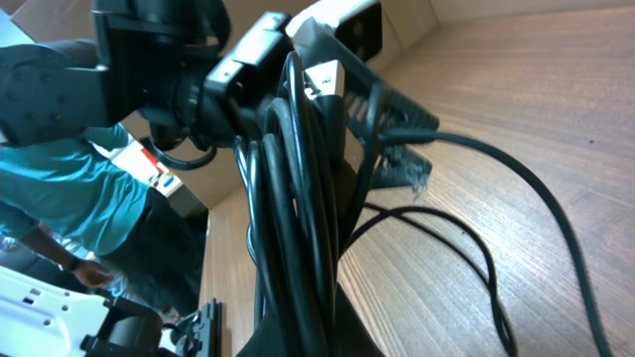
Of the two, the point at 174,108 and the point at 444,243, the farther is the point at 444,243.
Measured from the camera, the point at 448,21 sits behind the point at 399,184 by 59.5 centimetres.
Judging by eye, the point at 337,20 is 20.1 centimetres from the camera.
Between the point at 387,90 and the point at 536,162, the more distant from the lens is the point at 536,162.
distance from the point at 387,90 to the point at 174,108 is roughly 13.7 centimetres
A string stretched from the point at 448,21 to the point at 399,184 would measure 76.0 centimetres.
